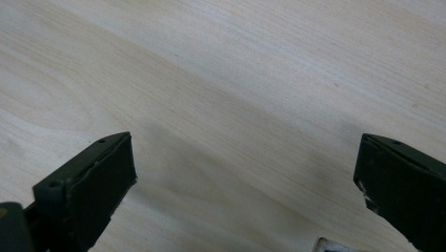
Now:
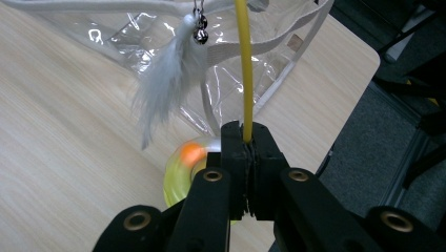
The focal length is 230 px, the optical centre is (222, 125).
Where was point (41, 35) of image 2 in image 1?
out of view
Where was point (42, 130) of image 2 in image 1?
out of view
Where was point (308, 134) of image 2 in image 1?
out of view
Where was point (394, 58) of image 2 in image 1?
out of view
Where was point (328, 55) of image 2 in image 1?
out of view
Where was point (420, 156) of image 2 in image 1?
out of view
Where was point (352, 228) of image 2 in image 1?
on the gripper
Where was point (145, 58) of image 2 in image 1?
out of view
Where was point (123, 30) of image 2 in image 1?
out of view
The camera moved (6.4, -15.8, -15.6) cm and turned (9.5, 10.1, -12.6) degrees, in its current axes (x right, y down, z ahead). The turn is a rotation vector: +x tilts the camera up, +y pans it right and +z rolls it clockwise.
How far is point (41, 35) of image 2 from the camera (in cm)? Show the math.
In image 1: out of view, so can't triangulate
Depth ≈ 32.0 cm
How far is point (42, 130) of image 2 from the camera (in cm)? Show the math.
In image 1: out of view, so can't triangulate
Depth ≈ 28.8 cm
